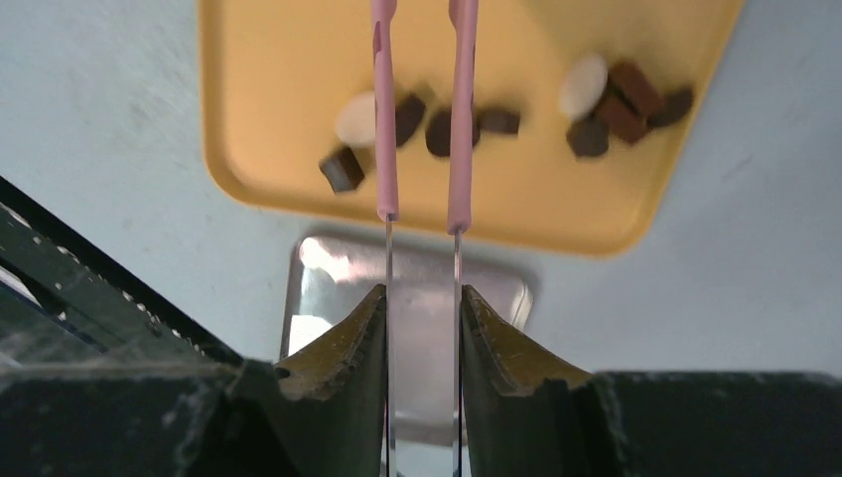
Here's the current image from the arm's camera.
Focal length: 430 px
Check whether the yellow tray at (285, 47) sits less than 4 in away from the jaw tips.
A: No B: Yes
Answer:
A
